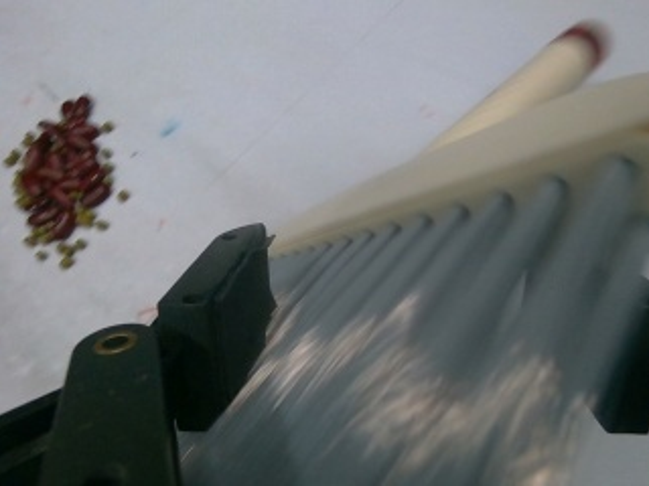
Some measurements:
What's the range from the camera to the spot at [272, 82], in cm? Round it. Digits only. 26
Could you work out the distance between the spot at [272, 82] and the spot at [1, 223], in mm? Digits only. 155
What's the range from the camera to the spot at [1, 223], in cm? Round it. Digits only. 23
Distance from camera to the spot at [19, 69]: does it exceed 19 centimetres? Yes.
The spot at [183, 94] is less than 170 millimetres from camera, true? No.
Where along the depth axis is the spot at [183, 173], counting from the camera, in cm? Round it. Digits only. 23
